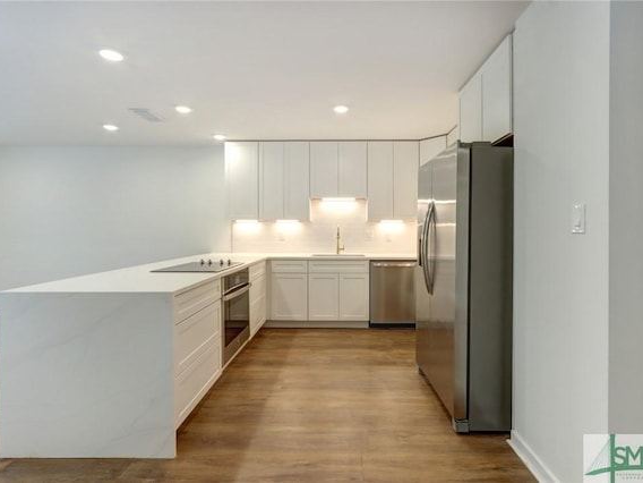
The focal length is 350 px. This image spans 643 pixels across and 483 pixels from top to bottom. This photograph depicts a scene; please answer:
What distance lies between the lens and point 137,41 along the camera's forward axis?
239 centimetres

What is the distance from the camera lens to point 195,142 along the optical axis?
5.08 metres

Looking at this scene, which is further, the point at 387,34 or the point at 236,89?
the point at 236,89

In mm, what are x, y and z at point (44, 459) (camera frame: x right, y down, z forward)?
(-1512, 1194, 1991)

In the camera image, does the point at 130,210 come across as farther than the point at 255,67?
Yes

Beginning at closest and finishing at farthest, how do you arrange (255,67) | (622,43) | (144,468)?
(622,43), (144,468), (255,67)

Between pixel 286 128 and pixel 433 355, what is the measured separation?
3.10 m

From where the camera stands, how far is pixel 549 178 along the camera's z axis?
166 centimetres

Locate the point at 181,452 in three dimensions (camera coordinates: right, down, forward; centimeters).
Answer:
(-79, 119, 202)

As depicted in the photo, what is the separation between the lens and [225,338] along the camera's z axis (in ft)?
9.85

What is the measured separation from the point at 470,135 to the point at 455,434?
7.22 feet

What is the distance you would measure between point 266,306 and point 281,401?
2.10m

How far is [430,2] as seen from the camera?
6.29 feet

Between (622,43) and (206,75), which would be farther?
(206,75)

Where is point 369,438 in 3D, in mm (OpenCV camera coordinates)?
(296, 1193, 2113)

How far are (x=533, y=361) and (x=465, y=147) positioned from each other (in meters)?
1.27

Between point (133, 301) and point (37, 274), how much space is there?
15.7 feet

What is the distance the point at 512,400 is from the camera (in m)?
2.10

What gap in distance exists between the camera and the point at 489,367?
212 cm

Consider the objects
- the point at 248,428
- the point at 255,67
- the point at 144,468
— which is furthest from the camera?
the point at 255,67

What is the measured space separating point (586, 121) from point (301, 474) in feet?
6.88

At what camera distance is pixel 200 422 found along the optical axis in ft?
7.65

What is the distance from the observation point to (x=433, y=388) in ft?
8.68
